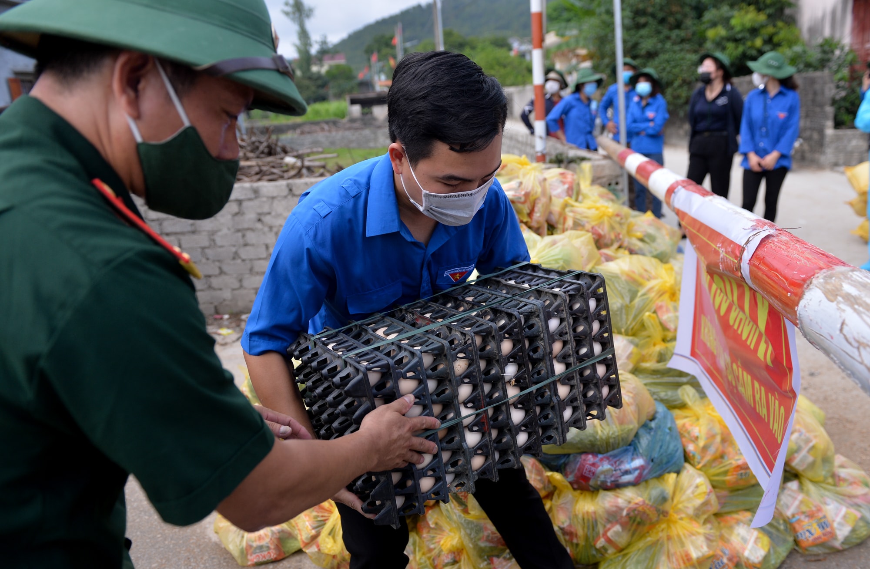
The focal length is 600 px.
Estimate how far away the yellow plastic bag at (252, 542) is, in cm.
269.3
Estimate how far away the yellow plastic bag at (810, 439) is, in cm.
255.7
